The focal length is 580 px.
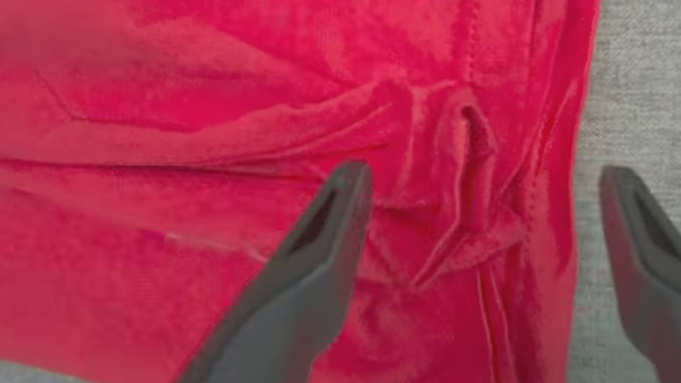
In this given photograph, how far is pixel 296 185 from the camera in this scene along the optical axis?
143 millimetres

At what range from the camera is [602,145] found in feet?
0.394

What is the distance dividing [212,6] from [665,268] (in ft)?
0.390

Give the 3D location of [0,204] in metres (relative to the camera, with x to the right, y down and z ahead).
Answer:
(-0.097, 0.003, 0.188)

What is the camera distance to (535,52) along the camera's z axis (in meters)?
0.115

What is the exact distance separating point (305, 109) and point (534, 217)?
0.189ft

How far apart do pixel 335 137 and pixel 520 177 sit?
0.140 feet

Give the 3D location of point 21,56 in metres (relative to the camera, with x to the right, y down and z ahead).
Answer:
(-0.086, -0.037, 0.172)

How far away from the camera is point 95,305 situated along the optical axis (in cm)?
17.5

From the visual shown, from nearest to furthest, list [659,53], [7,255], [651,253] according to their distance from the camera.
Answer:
[651,253] < [659,53] < [7,255]

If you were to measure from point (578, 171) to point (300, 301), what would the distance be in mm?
74

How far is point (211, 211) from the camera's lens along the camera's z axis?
5.92 inches

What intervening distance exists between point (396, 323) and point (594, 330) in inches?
1.81

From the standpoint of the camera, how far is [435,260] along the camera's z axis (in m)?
0.130

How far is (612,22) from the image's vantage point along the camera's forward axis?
0.381 feet

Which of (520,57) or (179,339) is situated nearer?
(520,57)

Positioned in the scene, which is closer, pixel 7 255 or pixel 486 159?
pixel 486 159

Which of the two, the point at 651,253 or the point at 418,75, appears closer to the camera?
the point at 651,253

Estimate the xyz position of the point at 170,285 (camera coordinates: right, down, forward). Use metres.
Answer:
(-0.043, 0.024, 0.165)

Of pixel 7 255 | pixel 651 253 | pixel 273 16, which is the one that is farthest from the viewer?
pixel 7 255

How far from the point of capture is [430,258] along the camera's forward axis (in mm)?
130

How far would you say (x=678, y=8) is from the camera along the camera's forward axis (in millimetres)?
110
